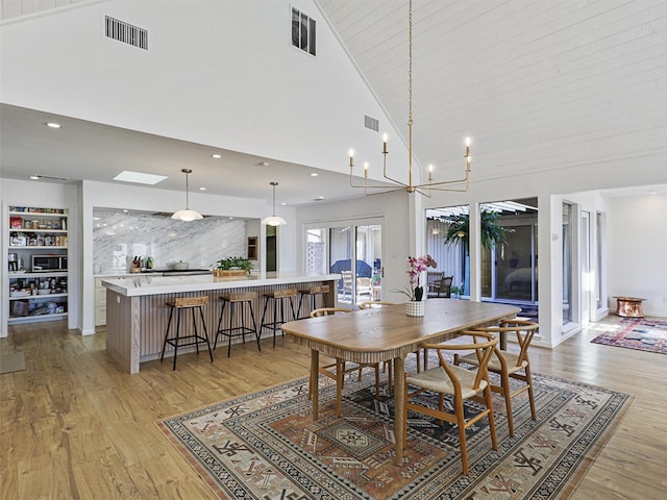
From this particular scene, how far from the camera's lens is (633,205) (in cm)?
759

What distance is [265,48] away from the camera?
4.43m

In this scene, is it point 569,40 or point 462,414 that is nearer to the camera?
point 462,414

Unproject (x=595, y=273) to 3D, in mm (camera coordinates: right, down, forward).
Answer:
(5052, 452, 7117)

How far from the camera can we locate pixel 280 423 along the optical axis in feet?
9.48

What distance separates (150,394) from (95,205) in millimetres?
4009

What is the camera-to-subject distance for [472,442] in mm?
2602

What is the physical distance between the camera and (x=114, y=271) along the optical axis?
22.9ft

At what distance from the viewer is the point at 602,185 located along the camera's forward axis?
15.2 feet

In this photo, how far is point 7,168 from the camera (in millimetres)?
5125

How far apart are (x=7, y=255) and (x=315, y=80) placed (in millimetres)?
5666

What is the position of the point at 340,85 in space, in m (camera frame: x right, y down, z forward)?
(0.10, -2.37, 5.34)

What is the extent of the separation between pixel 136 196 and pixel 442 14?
18.1 ft

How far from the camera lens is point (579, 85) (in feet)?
14.0

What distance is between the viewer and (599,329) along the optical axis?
6238 mm

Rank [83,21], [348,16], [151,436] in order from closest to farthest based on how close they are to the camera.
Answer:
[151,436], [83,21], [348,16]

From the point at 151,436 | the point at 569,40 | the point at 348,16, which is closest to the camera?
the point at 151,436

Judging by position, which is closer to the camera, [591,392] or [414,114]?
[591,392]

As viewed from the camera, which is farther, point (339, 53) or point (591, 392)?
point (339, 53)

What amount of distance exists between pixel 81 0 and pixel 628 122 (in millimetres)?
5756

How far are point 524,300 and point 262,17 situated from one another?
18.0 ft

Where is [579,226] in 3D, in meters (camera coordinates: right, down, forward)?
(4.04, -0.38, 6.05)

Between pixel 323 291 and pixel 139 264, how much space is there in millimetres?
3791
